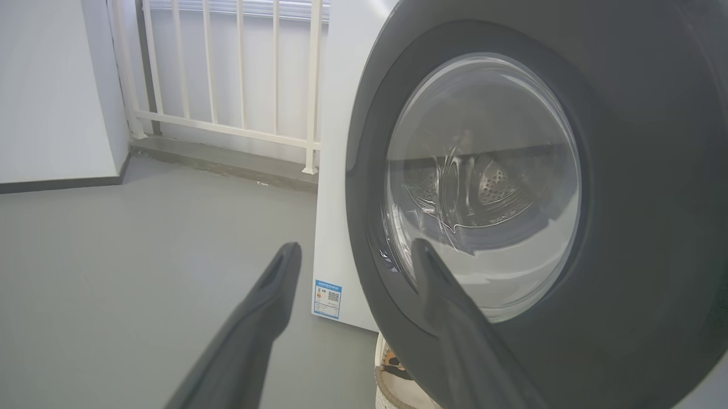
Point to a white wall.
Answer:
(52, 85)

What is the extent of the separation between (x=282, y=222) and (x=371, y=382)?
766mm

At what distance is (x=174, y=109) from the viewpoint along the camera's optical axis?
5.317 ft

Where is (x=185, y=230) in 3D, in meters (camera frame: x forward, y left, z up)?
(1.041, 0.674, -0.041)

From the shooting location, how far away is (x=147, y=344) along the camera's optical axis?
60.5cm

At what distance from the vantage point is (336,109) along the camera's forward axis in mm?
493

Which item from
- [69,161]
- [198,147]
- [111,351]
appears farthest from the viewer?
[198,147]

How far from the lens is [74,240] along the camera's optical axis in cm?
90.8

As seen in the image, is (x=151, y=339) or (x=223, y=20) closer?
(x=151, y=339)

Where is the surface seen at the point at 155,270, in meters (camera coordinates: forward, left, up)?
(0.830, 0.634, -0.155)

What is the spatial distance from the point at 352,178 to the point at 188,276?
645 millimetres

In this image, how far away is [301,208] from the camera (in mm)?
1311

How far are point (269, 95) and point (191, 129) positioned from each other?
670mm

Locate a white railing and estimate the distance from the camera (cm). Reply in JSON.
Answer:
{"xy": [239, 85], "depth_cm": 145.6}

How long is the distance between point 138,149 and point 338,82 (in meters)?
1.838

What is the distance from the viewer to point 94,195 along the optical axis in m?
1.199

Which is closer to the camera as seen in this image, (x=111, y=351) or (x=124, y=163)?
(x=111, y=351)

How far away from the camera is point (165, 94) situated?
159.2cm

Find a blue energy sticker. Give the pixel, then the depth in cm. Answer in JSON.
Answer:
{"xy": [327, 298], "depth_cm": 68.1}

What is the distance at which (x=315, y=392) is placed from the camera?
1.842 feet
